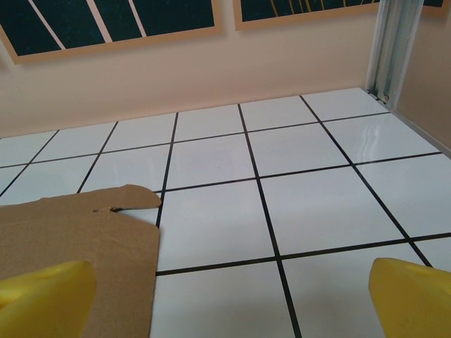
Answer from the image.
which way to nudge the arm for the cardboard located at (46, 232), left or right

Left.

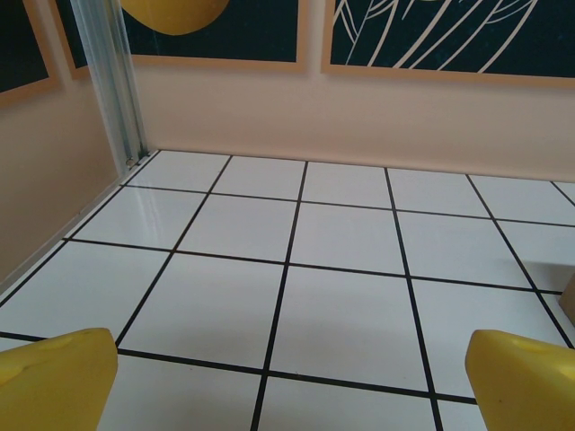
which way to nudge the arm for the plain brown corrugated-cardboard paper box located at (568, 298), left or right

Right.

